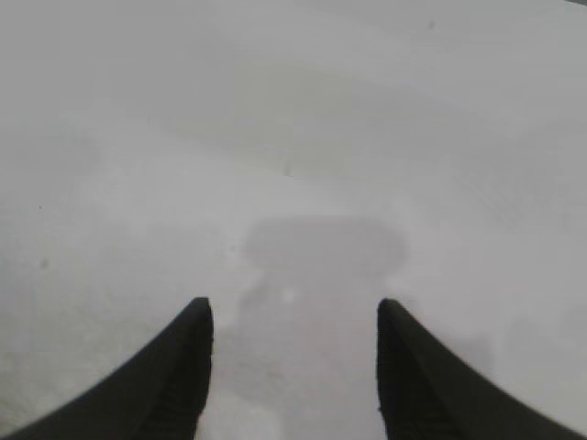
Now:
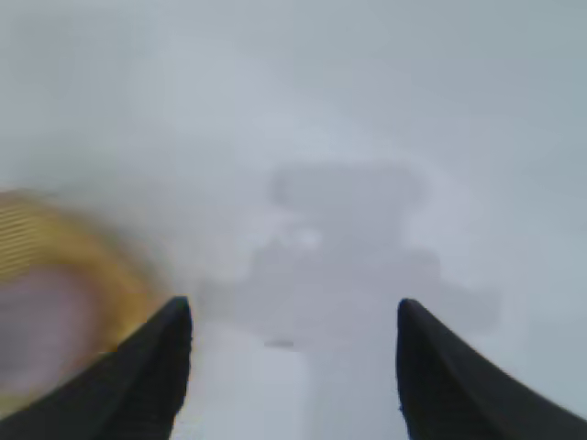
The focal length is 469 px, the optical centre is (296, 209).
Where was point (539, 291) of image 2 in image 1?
[307, 353]
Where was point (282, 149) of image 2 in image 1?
[34, 271]
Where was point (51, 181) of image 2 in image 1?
out of view
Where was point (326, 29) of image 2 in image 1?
[59, 145]
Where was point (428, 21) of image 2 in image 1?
[154, 118]
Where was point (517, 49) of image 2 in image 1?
[239, 127]
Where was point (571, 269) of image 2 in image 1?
[331, 324]
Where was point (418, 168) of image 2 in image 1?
[171, 258]
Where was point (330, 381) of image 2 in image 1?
out of view
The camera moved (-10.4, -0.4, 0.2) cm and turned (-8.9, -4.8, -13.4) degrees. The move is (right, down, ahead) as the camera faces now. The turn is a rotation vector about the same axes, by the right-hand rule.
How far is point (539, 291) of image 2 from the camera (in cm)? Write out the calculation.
In image 1: (307, 353)
Lens distortion: small
With the camera's turn undone = (307, 353) rotated by (8.9, 4.8, 13.4) degrees = (321, 280)
Disparity in x = 321 − 539 = -218 px
Pixels from centre = 321 − 296 = 25 px
Depth = (focal length × move right − pixels from centre × move ahead) / disparity = (469 × (-10.4) − 25 × 0.2) / (-218) = (-4877.6 − 5) / (-218) = -4882.6 / (-218) = 22.4 cm
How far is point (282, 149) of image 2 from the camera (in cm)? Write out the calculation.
In image 1: (34, 271)
Lens distortion: small
With the camera's turn undone = (34, 271) rotated by (8.9, 4.8, 13.4) degrees = (84, 142)
Disparity in x = 84 − 282 = -198 px
Pixels from centre = 84 − 296 = -212 px
Depth = (focal length × move right − pixels from centre × move ahead) / disparity = (469 × (-10.4) − (-212) × 0.2) / (-198) = (-4877.6 − (-42.4)) / (-198) = -4835.2 / (-198) = 24.4 cm
